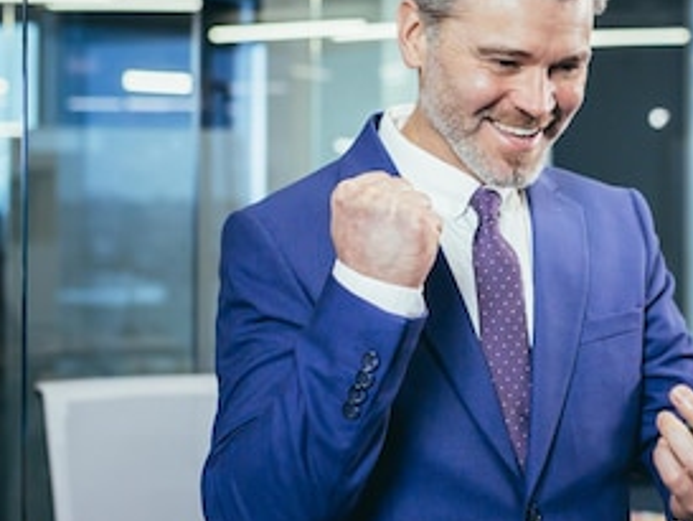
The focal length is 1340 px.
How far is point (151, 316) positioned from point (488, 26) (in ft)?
13.4

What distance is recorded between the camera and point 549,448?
136 cm

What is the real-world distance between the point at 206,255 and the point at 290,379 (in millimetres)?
4120

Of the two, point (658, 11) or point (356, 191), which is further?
point (658, 11)

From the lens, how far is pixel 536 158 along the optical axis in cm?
139

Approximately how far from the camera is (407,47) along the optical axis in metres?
1.42

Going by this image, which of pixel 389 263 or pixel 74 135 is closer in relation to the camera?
pixel 389 263

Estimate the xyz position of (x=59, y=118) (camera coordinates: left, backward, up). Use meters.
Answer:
(1.07, -5.15, 0.54)

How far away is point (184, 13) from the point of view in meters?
5.11

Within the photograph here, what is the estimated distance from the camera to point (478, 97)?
4.42 feet

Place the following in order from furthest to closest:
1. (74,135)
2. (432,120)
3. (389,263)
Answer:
1. (74,135)
2. (432,120)
3. (389,263)

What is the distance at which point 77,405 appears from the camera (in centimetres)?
304

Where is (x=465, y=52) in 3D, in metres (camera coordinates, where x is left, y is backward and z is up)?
(-0.12, -1.35, 0.21)

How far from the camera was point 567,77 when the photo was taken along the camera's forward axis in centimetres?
137

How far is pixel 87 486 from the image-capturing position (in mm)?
3070

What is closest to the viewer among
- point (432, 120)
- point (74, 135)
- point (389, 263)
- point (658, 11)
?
point (389, 263)

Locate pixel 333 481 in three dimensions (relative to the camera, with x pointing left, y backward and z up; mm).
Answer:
(10, -1203, -195)

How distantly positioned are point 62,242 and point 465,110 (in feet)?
13.3

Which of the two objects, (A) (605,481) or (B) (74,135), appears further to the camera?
(B) (74,135)

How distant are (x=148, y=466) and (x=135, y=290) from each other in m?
2.19

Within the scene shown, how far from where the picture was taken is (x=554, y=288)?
4.66 feet

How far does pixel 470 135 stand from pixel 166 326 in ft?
13.2

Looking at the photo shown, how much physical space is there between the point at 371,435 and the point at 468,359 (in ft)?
0.61
